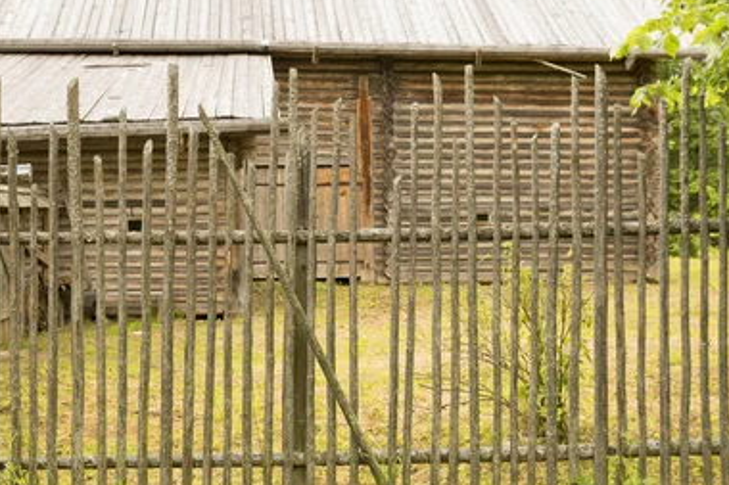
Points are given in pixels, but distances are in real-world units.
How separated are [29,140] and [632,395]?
24.1 ft

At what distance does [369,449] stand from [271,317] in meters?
0.73

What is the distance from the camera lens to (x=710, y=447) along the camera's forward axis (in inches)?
161

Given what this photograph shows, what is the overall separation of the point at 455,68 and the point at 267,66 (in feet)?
10.8

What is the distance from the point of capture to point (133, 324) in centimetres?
1001

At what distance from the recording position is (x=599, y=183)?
3970mm

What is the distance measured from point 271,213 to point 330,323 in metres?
0.58

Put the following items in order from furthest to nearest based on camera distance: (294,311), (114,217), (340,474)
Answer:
(114,217), (340,474), (294,311)

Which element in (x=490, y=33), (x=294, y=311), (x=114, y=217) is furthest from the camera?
(x=490, y=33)

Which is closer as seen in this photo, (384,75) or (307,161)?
(307,161)

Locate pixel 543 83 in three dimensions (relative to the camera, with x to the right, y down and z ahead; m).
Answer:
(2.91, -2.61, 13.72)

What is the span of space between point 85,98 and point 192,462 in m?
7.27

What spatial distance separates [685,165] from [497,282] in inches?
37.8

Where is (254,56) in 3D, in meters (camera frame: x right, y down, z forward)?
(-1.72, -2.91, 12.69)

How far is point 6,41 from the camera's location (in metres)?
12.4

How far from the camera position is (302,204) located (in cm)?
392

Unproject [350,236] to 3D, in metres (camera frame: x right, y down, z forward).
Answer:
(-0.07, -0.03, 3.88)

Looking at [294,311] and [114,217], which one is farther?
[114,217]

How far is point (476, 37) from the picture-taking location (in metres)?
13.2

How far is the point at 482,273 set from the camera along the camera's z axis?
43.0ft

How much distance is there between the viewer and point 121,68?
11611 millimetres

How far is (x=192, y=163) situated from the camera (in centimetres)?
361

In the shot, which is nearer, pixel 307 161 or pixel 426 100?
pixel 307 161
